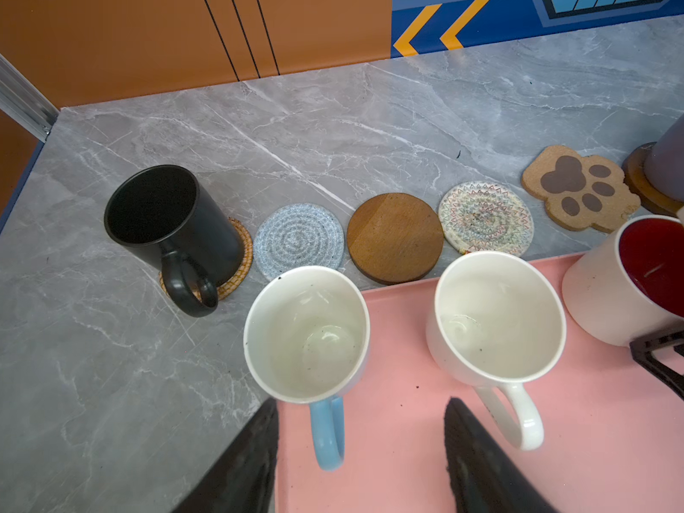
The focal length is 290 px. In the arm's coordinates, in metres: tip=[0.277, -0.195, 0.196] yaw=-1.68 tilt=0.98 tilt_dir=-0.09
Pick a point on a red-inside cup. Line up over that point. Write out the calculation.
Red-inside cup: pixel (655, 280)
Spot straight below the gripper: (364, 423)
Offset right in the picture: about 0.258 m
Offset up in the picture: about 0.100 m
Picture right, in the arm's axes = (cos(yaw), sin(yaw)) = (cos(-1.68), sin(-1.68)) = (-0.109, -0.994)
Picture up, in the arm's axes = (-sin(yaw), cos(yaw)) = (0.994, -0.109)
Move = offset right * picture right + offset up * picture up = 0.258 * (-0.109, -0.994) + 0.100 * (0.994, -0.109) = (0.071, -0.267) m
Goal = tip + move = (0.277, -0.195) + (0.071, -0.267) = (0.348, -0.462) m
Distance to move = sqrt(0.071^2 + (-0.267)^2) = 0.276 m
Lined up before moving (within 0.02 m)? 0.276 >= 0.02, so no
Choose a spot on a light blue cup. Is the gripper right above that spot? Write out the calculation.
Light blue cup: pixel (308, 332)
Spot straight below the gripper: (364, 423)
Offset right in the picture: about -0.054 m
Offset up in the picture: about 0.073 m
Picture right, in the arm's axes = (cos(yaw), sin(yaw)) = (cos(-1.68), sin(-1.68)) = (-0.109, -0.994)
Picture up, in the arm's axes = (-sin(yaw), cos(yaw)) = (0.994, -0.109)
Move = offset right * picture right + offset up * picture up = -0.054 * (-0.109, -0.994) + 0.073 * (0.994, -0.109) = (0.078, 0.046) m
Goal = tip + move = (0.277, -0.195) + (0.078, 0.046) = (0.355, -0.149) m
Distance to move = sqrt(0.078^2 + 0.046^2) = 0.091 m
Lined up (within 0.02 m)? 0.091 >= 0.02, so no
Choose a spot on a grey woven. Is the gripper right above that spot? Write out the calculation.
Grey woven: pixel (299, 240)
Spot straight below the gripper: (364, 423)
Offset right in the picture: about -0.074 m
Offset up in the picture: about 0.174 m
Picture right, in the arm's axes = (cos(yaw), sin(yaw)) = (cos(-1.68), sin(-1.68)) = (-0.109, -0.994)
Picture up, in the arm's axes = (-sin(yaw), cos(yaw)) = (0.994, -0.109)
Move = offset right * picture right + offset up * picture up = -0.074 * (-0.109, -0.994) + 0.174 * (0.994, -0.109) = (0.181, 0.055) m
Goal = tip + move = (0.277, -0.195) + (0.181, 0.055) = (0.458, -0.140) m
Distance to move = sqrt(0.181^2 + 0.055^2) = 0.189 m
Lined up (within 0.02 m)? 0.189 >= 0.02, so no
